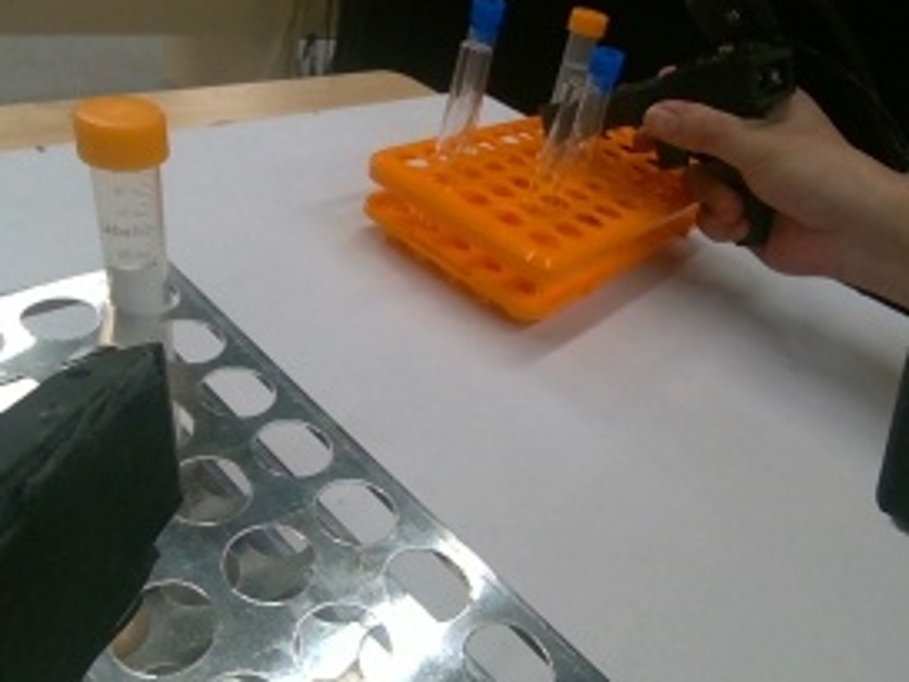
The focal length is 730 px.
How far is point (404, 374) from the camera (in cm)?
32.4
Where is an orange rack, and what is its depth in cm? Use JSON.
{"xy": [527, 247], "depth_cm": 34.4}
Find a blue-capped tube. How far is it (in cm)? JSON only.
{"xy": [474, 54], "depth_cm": 34.8}
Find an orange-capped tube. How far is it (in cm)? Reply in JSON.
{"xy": [121, 128], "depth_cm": 16.7}
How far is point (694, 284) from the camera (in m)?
0.467
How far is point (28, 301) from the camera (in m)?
0.190
